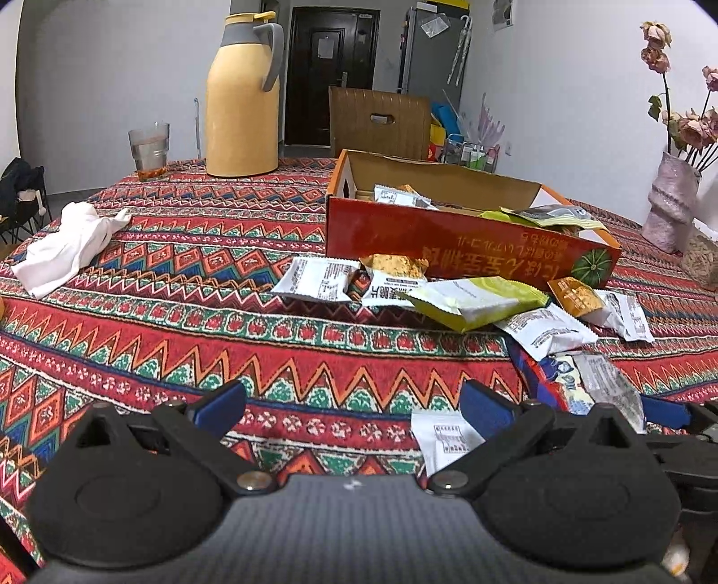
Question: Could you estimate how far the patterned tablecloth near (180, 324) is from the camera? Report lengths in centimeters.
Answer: Approx. 23.2 cm.

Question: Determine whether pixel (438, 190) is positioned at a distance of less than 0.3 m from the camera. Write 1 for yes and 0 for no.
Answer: 0

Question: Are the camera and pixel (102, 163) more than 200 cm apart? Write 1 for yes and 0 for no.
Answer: 1

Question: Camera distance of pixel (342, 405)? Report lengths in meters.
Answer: Approx. 0.192 m.

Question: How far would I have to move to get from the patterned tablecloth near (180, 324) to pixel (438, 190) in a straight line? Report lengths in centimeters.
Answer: Approx. 41.1 cm.

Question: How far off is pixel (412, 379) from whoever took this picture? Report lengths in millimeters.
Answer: Approx. 214 mm.

